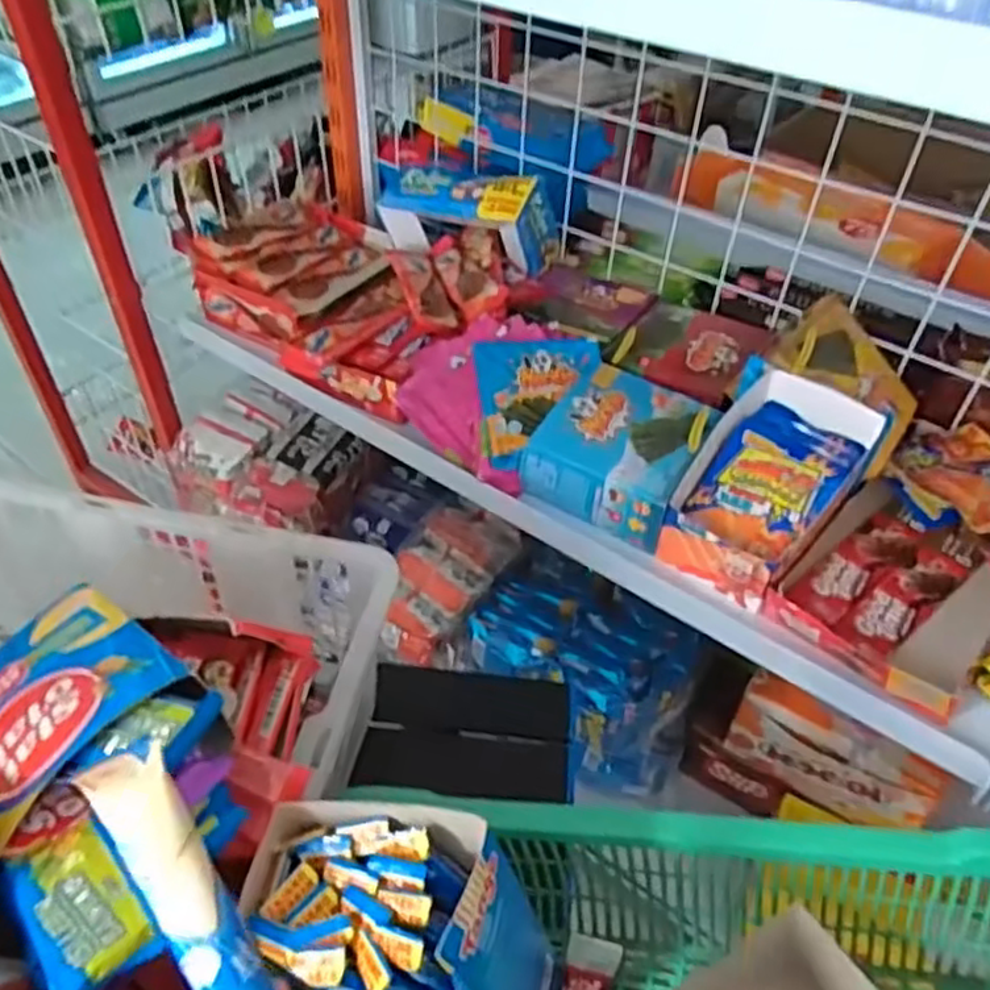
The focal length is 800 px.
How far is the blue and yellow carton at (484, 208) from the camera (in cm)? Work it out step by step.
Endpoints: (381, 164), (557, 245)
Actual span ≈ 20.3 cm
Span in the image = √((557 − 381)² + (245 − 164)²) = 194 px
Depth = focal length × actual span / span in the image = 800 × 20.3 / 194 = 83.7 cm
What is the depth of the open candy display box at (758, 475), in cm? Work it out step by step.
Endpoints: (827, 387), (704, 585)
Actual span ≈ 18.5 cm
Span in the image = √((827 − 704)² + (585 − 387)²) = 233 px
Depth = focal length × actual span / span in the image = 800 × 18.5 / 233 = 63.5 cm
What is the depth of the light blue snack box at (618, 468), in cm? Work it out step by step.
Endpoints: (544, 418), (680, 480)
Actual span ≈ 12.9 cm
Span in the image = √((680 − 544)² + (480 − 418)²) = 149 px
Depth = focal length × actual span / span in the image = 800 × 12.9 / 149 = 69.3 cm
